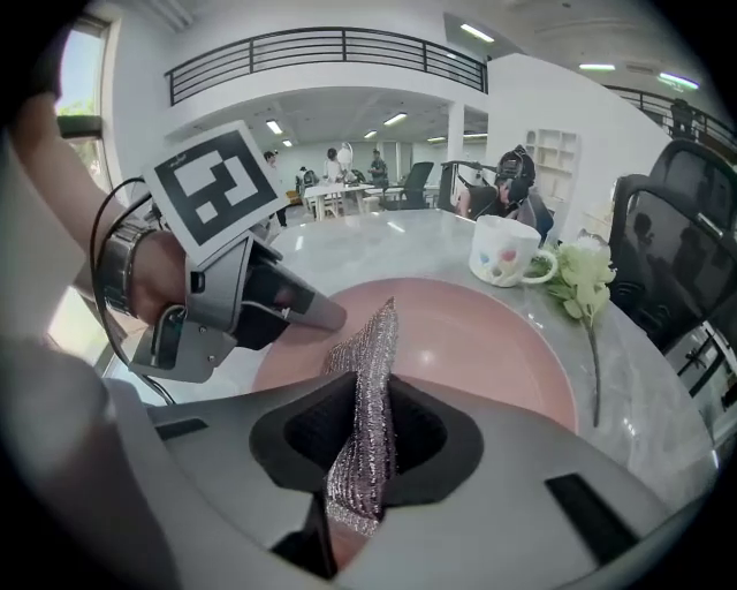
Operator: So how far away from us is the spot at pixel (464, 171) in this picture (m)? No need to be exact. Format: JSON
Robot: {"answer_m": 2.5}
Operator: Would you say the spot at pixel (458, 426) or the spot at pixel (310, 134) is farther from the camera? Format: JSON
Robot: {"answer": "spot at pixel (310, 134)"}
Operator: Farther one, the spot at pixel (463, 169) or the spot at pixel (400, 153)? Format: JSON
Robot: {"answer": "spot at pixel (400, 153)"}
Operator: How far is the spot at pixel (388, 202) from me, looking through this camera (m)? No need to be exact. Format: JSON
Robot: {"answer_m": 2.3}
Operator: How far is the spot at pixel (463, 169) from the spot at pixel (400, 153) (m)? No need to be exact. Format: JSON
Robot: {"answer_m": 2.2}
